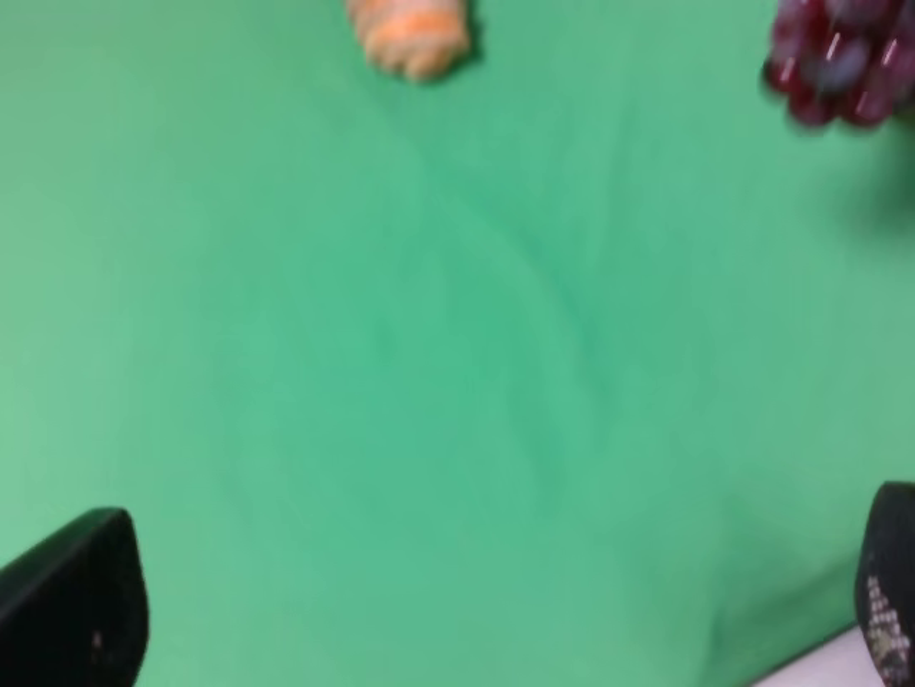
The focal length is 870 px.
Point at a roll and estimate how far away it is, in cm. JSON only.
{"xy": [411, 32], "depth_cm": 47.1}
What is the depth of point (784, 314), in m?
0.458
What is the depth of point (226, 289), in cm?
46.6
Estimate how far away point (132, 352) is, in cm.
45.8
